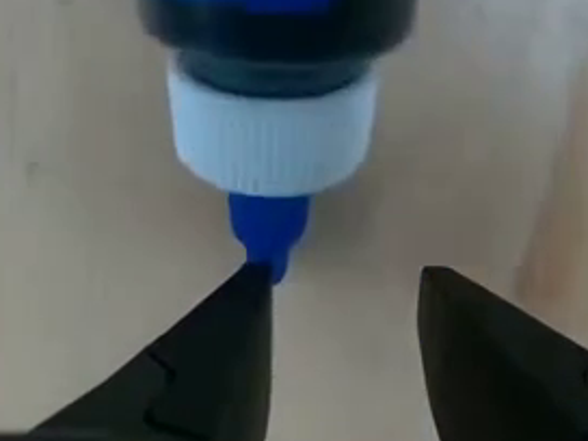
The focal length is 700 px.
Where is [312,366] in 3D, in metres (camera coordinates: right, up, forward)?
(0.003, -0.025, 0.125)

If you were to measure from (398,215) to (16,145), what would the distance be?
0.07 metres

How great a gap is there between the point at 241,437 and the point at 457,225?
0.05m

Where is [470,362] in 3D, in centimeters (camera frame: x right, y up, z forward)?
(2.1, -1.7, 8.5)

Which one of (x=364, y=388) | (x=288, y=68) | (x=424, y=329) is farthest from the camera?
(x=364, y=388)

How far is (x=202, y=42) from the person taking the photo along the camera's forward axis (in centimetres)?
7.5

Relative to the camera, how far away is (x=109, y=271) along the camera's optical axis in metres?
0.12

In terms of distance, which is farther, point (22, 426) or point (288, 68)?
point (22, 426)

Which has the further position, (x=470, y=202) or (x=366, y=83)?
(x=470, y=202)

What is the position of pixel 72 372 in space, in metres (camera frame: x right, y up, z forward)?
(-0.041, -0.028, 0.129)

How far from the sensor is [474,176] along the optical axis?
0.11m

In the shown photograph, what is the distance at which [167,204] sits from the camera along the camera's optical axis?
117 mm

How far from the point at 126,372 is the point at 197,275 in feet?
0.17

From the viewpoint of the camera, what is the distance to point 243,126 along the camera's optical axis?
0.08 m

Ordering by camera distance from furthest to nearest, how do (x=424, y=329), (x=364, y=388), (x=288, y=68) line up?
(x=364, y=388) → (x=424, y=329) → (x=288, y=68)

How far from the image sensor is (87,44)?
0.11m

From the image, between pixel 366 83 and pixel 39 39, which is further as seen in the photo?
pixel 39 39

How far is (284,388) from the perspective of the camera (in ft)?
0.42

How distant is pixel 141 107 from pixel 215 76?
3.5 cm

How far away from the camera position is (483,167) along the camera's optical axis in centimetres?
11.1

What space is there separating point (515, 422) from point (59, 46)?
0.09 meters

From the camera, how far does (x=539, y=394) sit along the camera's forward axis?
0.07 metres
